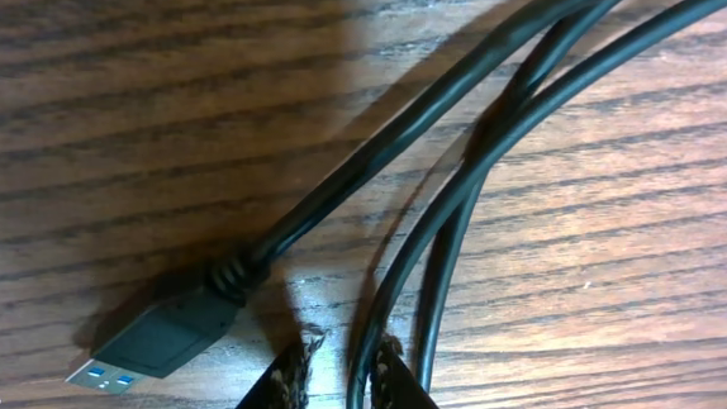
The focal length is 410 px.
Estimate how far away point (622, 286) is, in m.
0.101
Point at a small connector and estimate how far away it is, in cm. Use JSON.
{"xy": [98, 376], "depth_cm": 8.5}
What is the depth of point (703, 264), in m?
0.102
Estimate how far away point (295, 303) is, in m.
0.089
